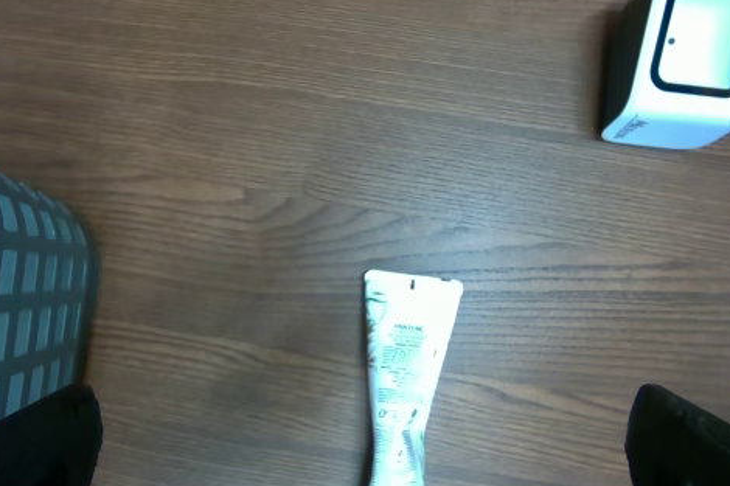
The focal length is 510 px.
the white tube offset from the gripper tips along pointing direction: 0.259 m
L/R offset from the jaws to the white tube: right 0.042 m
